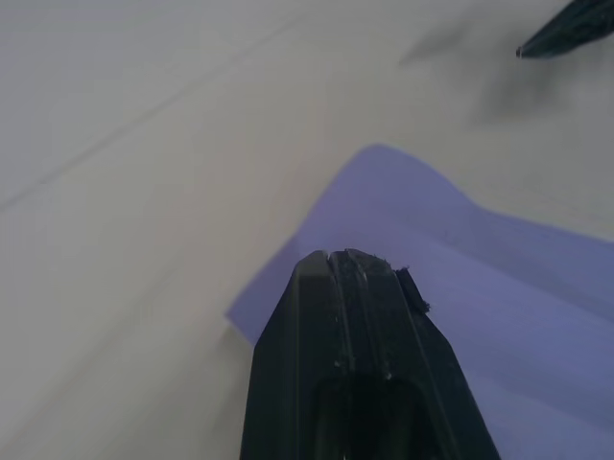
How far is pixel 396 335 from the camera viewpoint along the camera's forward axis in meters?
0.060

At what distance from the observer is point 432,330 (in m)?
0.065

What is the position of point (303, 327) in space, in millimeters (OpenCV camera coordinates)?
(-1, 16, 62)

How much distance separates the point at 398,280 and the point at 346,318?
1.7 centimetres

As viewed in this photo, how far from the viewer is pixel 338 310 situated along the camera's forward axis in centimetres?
6.4

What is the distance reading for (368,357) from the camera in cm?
5.7

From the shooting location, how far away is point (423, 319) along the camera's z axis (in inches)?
2.61

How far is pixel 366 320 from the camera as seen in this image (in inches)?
2.44

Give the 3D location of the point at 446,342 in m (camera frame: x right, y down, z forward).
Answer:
(0.024, 0.019, 0.064)

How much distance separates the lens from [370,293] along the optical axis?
6.7 centimetres

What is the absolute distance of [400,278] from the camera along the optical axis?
75mm

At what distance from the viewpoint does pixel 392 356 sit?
5.7 cm

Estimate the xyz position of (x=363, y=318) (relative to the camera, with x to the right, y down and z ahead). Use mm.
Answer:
(9, 15, 63)
